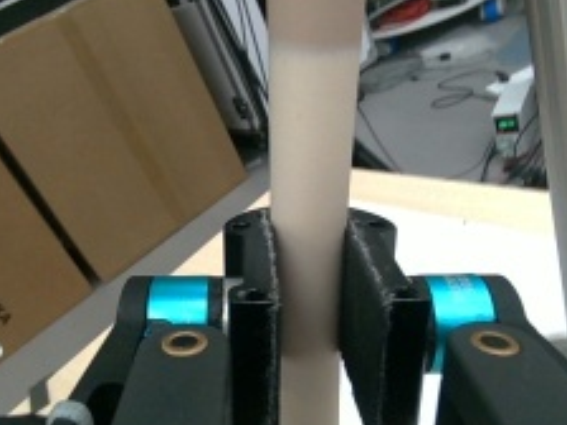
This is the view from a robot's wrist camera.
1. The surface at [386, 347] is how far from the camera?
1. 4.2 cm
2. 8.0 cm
2
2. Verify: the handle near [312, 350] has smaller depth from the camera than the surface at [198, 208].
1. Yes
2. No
1
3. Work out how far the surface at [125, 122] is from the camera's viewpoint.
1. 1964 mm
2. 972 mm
1
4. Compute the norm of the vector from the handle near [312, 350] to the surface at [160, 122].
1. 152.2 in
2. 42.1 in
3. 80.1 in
3
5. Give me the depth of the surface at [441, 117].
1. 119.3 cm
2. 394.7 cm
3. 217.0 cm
3
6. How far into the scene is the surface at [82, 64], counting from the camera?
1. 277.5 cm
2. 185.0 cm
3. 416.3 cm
2
